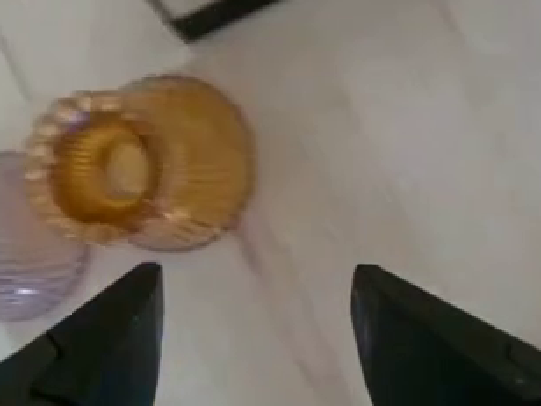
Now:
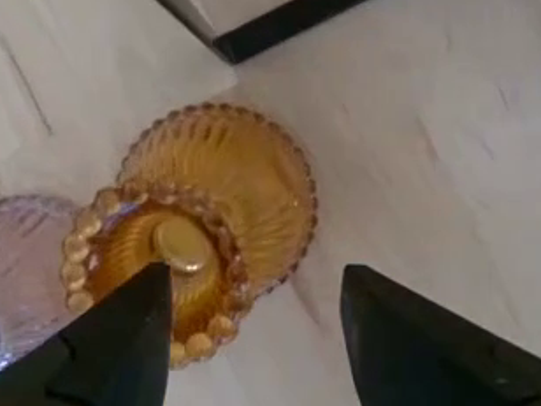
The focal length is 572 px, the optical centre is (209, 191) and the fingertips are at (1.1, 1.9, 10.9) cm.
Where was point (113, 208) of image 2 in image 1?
[68, 115]
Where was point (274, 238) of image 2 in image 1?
[216, 184]
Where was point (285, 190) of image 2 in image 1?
[227, 147]
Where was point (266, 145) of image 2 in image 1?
[212, 105]
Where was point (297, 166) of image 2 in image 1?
[239, 130]
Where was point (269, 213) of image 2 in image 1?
[213, 164]
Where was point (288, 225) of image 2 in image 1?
[229, 177]
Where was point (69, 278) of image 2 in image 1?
[26, 170]
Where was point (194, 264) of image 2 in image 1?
[137, 186]
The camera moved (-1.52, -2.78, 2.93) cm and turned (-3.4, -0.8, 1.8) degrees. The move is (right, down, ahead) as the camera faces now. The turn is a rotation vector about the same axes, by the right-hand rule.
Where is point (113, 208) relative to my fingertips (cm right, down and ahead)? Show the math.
Same point in image 1: (68, 115)
Lens distortion: small
Without the rotation = (68, 115) rotated by (3.4, 0.8, -1.8) degrees = (72, 85)
Disparity in y = 85 − 208 = -123 px
Pixels from centre = 85 − 191 = -106 px
Depth = (focal length × move down − pixels from centre × move ahead) ÷ disparity = (572 × (-2.78) − (-106) × 2.93) ÷ (-123) = (-1590.16 − (-310.58)) ÷ (-123) = -1279.58 ÷ (-123) = 10.4 cm
Right of the camera = (x − centre x) × depth ÷ focal length = (113 − 209) × 10.4 ÷ 572 = -1.7 cm
Down from the camera = (y − centre y) × depth ÷ focal length = (208 − 191) × 10.4 ÷ 572 = 0.3 cm
Offset = (right, down, depth) − fingertips = (-1.7, 0.3, 10.4) − (1.1, 1.9, 10.9) = (-2.8, -1.6, -0.5) cm
Between the fingers? maybe
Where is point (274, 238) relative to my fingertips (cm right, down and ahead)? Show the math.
Same point in image 1: (216, 184)
Lens distortion: small
Without the rotation = (216, 184) rotated by (3.4, 0.8, -1.8) degrees = (223, 150)
Disparity in y = 150 − 238 = -88 px
Pixels from centre = 150 − 191 = -41 px
Depth = (focal length × move down − pixels from centre × move ahead) ÷ disparity = (572 × (-2.78) − (-41) × 2.93) ÷ (-88) = (-1590.16 − (-120.13)) ÷ (-88) = -1470.03 ÷ (-88) = 16.7 cm
Right of the camera = (x − centre x) × depth ÷ focal length = (274 − 209) × 16.7 ÷ 572 = 1.9 cm
Down from the camera = (y − centre y) × depth ÷ focal length = (238 − 191) × 16.7 ÷ 572 = 1.4 cm
Offset = (right, down, depth) − fingertips = (1.9, 1.4, 16.7) − (1.1, 1.9, 10.9) = (0.8, -0.5, 5.8) cm
Between the fingers? no
